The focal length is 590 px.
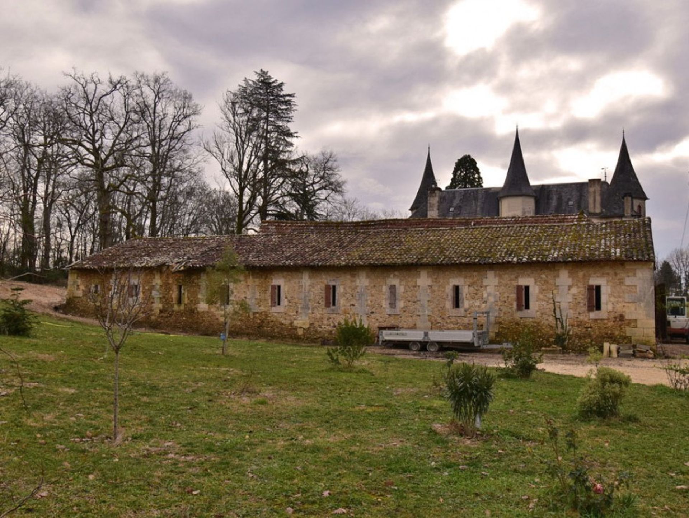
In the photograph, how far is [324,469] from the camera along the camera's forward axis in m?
6.80

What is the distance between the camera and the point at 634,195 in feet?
171

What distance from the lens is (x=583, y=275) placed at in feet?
69.3

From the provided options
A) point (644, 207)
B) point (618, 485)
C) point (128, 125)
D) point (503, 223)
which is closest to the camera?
point (618, 485)

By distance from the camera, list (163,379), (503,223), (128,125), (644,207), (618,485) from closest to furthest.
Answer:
1. (618,485)
2. (163,379)
3. (503,223)
4. (128,125)
5. (644,207)

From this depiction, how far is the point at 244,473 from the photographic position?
6.62m

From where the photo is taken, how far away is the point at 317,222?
29.6 metres

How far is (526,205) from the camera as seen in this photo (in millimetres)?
49562

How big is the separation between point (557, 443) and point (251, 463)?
3913mm

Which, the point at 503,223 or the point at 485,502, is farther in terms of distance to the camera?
the point at 503,223

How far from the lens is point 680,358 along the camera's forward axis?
15.3 metres

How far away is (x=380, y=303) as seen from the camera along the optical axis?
2366cm

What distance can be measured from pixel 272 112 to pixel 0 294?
20395 mm

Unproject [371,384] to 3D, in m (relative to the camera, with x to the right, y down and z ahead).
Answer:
(0.58, 2.72, 12.67)

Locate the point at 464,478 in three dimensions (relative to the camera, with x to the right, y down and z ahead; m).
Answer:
(1.34, 2.46, 6.56)

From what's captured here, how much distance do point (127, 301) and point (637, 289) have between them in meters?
17.5

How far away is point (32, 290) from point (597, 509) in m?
30.5

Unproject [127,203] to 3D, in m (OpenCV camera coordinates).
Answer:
(-14.79, -3.82, 40.00)

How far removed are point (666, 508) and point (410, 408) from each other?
490 cm

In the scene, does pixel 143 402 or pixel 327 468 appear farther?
pixel 143 402

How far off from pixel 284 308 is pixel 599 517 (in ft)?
66.3

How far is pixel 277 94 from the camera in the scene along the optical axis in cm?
3891

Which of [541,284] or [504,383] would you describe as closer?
[504,383]
